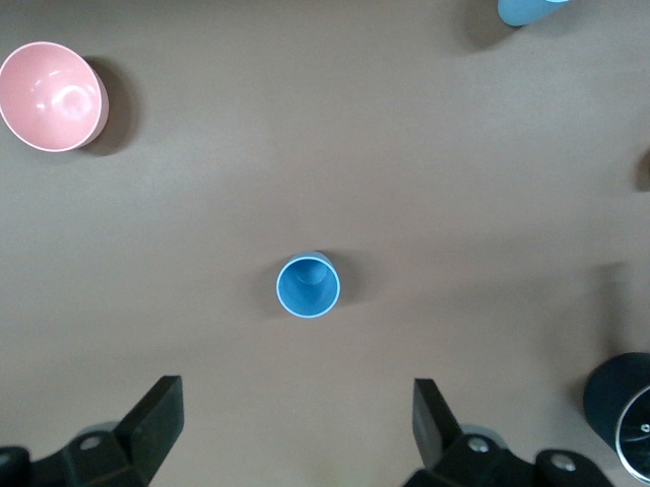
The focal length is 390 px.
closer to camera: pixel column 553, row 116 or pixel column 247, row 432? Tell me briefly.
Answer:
The nearer one is pixel column 553, row 116.
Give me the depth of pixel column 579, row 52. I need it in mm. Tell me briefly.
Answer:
The camera is 530 mm from pixel column 579, row 52.
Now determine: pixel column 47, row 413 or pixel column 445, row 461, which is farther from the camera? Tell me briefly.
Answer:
The more distant is pixel column 47, row 413.
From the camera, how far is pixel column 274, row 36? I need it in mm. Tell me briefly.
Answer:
Pixel column 274, row 36 sits about 533 mm away.
